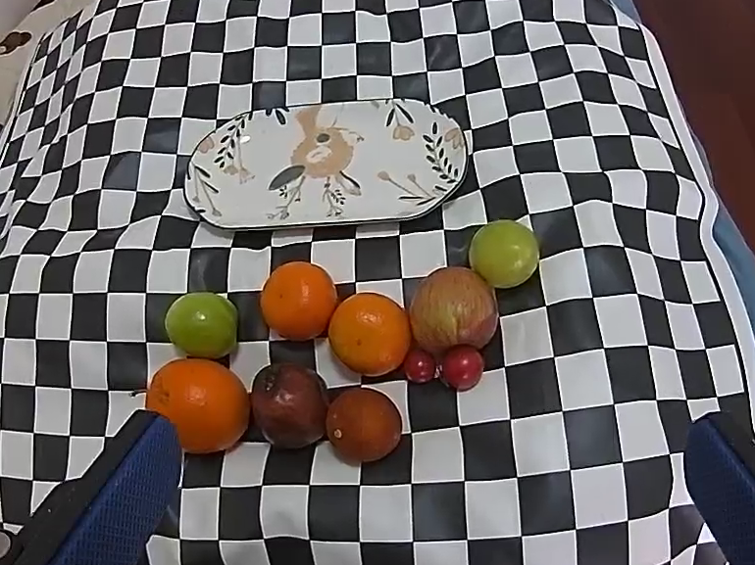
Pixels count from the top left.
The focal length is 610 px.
Which is wider when you consider the real objects, the green apple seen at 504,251 or the plate seen at 368,158? plate
Destination is the plate seen at 368,158. Moving the black-and-white checkered cloth seen at 531,520 there: closer to the camera or farther from the camera? farther
Which way in the image, up or down, should the robot move the black-and-white checkered cloth seen at 531,520 to put it at the green apple? up
For a robot that picked up the green apple, which way would it carry it to reach the large orange seen at 199,397, left or right in the frame? left
To bring the large orange seen at 199,397 to the black-and-white checkered cloth seen at 531,520, is the motion to the right or to the left in the image? right
In the image, should the plate seen at 368,158 move up or down to reach the green apple? down
If the robot picked up the black-and-white checkered cloth seen at 531,520, which horizontal direction would it need to carry it to reach the plate seen at 368,158? left
with the plate seen at 368,158 as reference, is the large orange seen at 199,397 up or down in the image down
